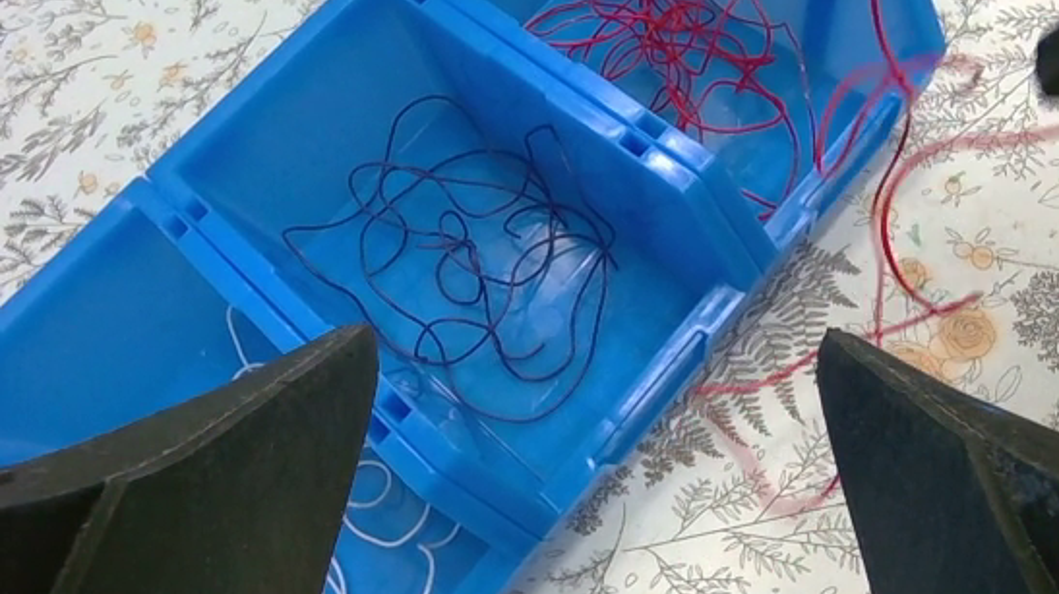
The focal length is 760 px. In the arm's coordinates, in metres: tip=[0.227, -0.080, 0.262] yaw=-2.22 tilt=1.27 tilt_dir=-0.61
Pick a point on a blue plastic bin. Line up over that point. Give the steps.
Blue plastic bin: pixel (157, 324)
Where the gripper would land: (660, 480)
Offset right in the image: about -0.252 m
Offset up in the image: about 0.072 m
Image right, in the arm's axes = (cos(yaw), sin(yaw)) = (cos(-2.22), sin(-2.22)) = (-0.605, -0.797)
Image up, in the arm's axes = (-sin(yaw), cos(yaw)) = (0.797, -0.605)
Move = offset right * image right + offset up * image up = -0.252 * (-0.605, -0.797) + 0.072 * (0.797, -0.605) = (0.210, 0.157) m
Goal = tip + move = (0.227, -0.080) + (0.210, 0.157) = (0.437, 0.077) m
Length of the move = sqrt(0.210^2 + 0.157^2) = 0.262 m
Lined up before moving (within 0.02 m)? 0.262 >= 0.02, so no
